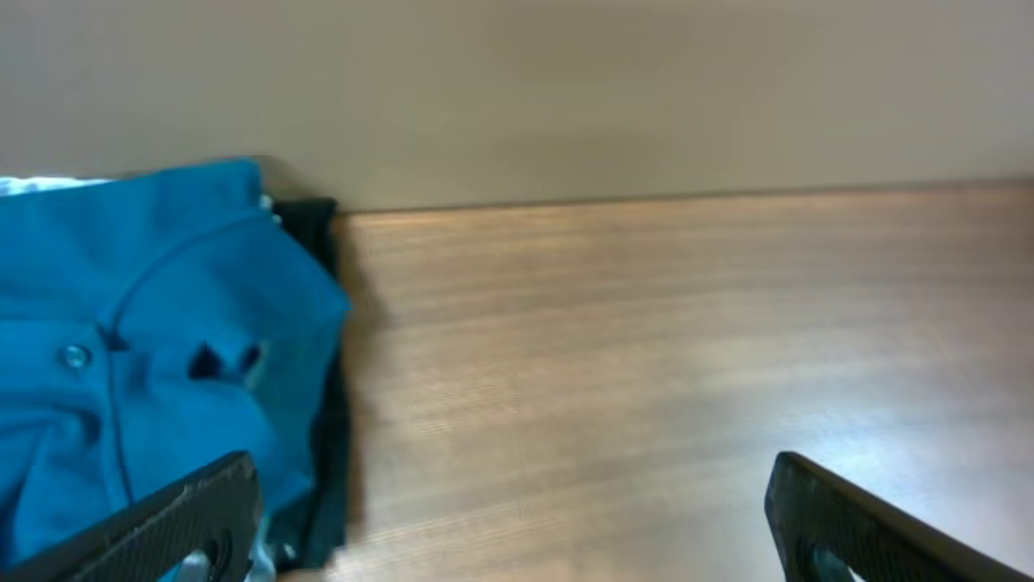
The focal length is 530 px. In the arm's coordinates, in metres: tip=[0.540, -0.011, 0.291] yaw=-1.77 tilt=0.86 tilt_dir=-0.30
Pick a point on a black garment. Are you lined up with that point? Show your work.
Black garment: at (307, 526)
Spot straight below the gripper: (466, 504)
Gap right in the picture ≈ -0.098 m
Gap up in the picture ≈ -0.015 m
Picture right, in the arm's axes = (cos(yaw), sin(yaw)) = (cos(-1.77), sin(-1.77)) = (-0.198, -0.980)
Picture up, in the arm's axes = (-sin(yaw), cos(yaw)) = (0.980, -0.198)
Move = gap right × picture right + gap up × picture up = -0.098 × (-0.198, -0.980) + (-0.015) × (0.980, -0.198) = (0.005, 0.099) m
Target = tip + move = (0.540, -0.011) + (0.005, 0.099) = (0.545, 0.088) m
Distance to move = √(0.005² + 0.099²) = 0.099 m
Lined up (within 0.02 m)? 0.099 ≥ 0.02, so no
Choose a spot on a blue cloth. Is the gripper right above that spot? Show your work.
Blue cloth: at (173, 309)
Spot straight below the gripper: (466, 504)
Gap right in the picture ≈ -0.158 m
Gap up in the picture ≈ 0.089 m
Picture right, in the arm's axes = (cos(yaw), sin(yaw)) = (cos(-1.77), sin(-1.77)) = (-0.198, -0.980)
Picture up, in the arm's axes = (-sin(yaw), cos(yaw)) = (0.980, -0.198)
Move = gap right × picture right + gap up × picture up = -0.158 × (-0.198, -0.980) + 0.089 × (0.980, -0.198) = (0.119, 0.137) m
Target = tip + move = (0.540, -0.011) + (0.119, 0.137) = (0.659, 0.126) m
Distance to move = √(0.119² + 0.137²) = 0.181 m
Lined up (within 0.02 m)? 0.181 ≥ 0.02, so no
